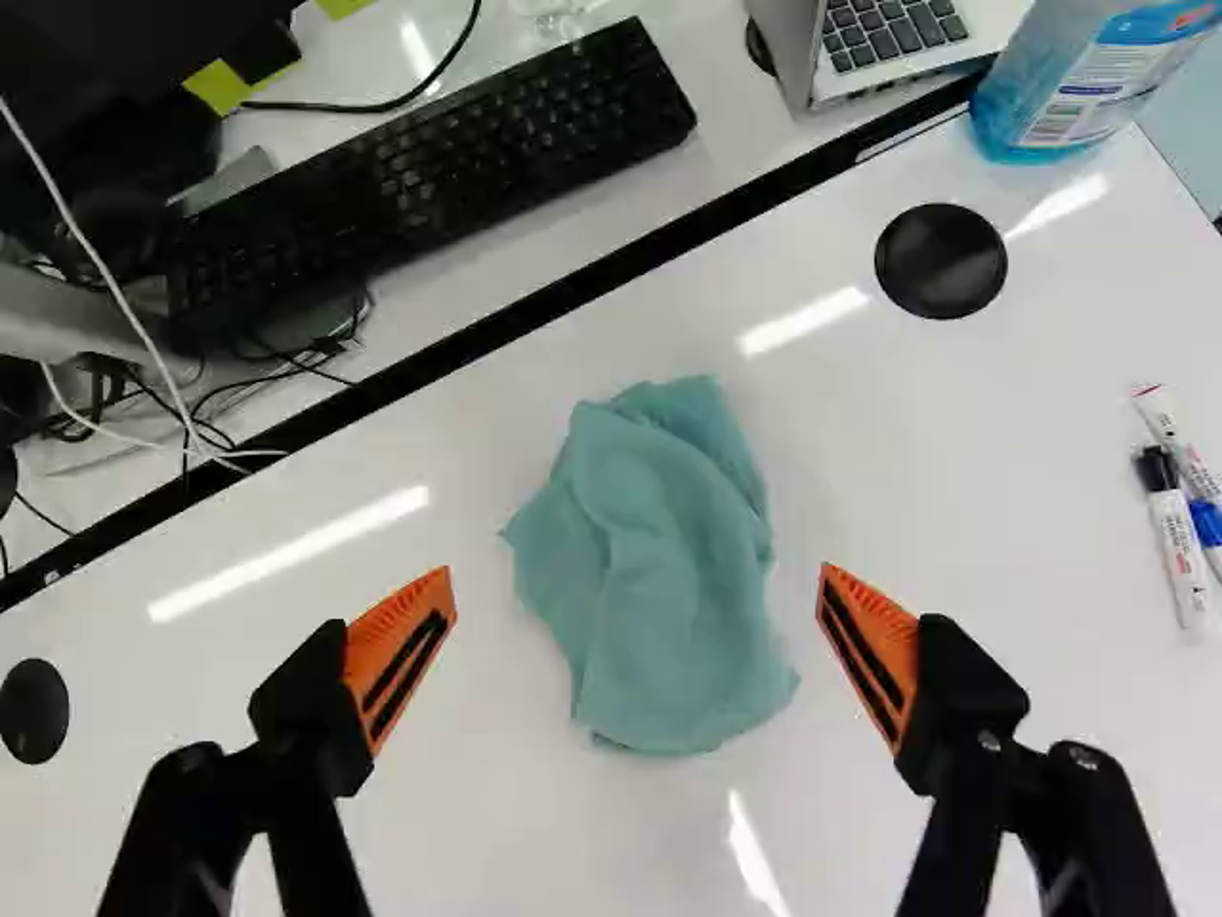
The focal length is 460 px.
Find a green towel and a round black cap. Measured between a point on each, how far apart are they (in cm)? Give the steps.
Green towel: at (642, 545), depth ≈ 27.3 cm
Round black cap: at (940, 256), depth ≈ 32.8 cm
Offset across the image ≈ 29.6 cm
Depth offset = 32.8 - 27.3 = 5.5 cm
Straight-line distance = sqrt(offset across the image^2 + depth offset^2) = sqrt(29.6^2 + 5.5^2) = 30.1 cm
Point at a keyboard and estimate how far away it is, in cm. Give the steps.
Pixel: (596, 106)
Opposite edges: (171, 295), (669, 71)
Apparent size = sqrt((669 - 171)^2 + (295 - 71)^2) = 546 px
Physical size ≈ 43.6 cm
Depth = focal length * physical size / apparent size = 460 * 43.6 / 546 = 36.7 cm
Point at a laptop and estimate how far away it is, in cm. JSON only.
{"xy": [837, 48], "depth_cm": 34.0}
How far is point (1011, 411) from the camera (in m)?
0.310
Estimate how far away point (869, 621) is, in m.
0.140
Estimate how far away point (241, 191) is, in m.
0.371
